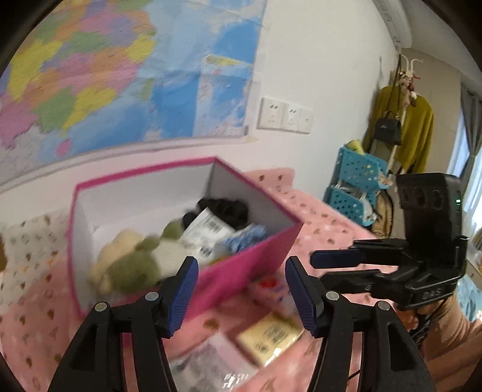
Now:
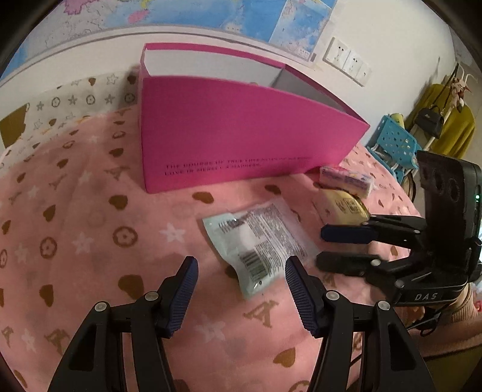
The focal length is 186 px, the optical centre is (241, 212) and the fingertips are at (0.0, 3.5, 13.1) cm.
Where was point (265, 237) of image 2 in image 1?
[204, 375]
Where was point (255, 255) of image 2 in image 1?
[197, 389]
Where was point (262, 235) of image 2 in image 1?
[201, 374]
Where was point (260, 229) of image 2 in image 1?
[198, 370]
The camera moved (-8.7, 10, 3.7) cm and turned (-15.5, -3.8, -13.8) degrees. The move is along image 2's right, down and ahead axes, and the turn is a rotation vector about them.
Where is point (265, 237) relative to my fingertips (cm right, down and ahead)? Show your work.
In image 1: (204, 375)
Lens distortion: too large to triangulate
Estimated depth ≈ 15.0 cm
Right of the camera = (x - centre x) * depth / focal length = (265 - 241) * 15.0 / 186 = 1.9 cm
Down from the camera = (y - centre y) * depth / focal length = (237 - 212) * 15.0 / 186 = 2.0 cm
From the fingertips = (right, down, depth) - fingertips = (1.9, 2.0, 15.0) - (0.0, 3.5, 13.1) = (1.9, -1.5, 1.9) cm
Between the fingers? no
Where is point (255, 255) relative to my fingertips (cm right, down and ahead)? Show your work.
In image 1: (197, 389)
Lens distortion: too large to triangulate
Estimated depth ≈ 13.5 cm
Right of the camera = (x - centre x) * depth / focal length = (255 - 241) * 13.5 / 186 = 1.0 cm
Down from the camera = (y - centre y) * depth / focal length = (255 - 212) * 13.5 / 186 = 3.1 cm
From the fingertips = (right, down, depth) - fingertips = (1.0, 3.1, 13.5) - (0.0, 3.5, 13.1) = (1.0, -0.4, 0.4) cm
Between the fingers? yes
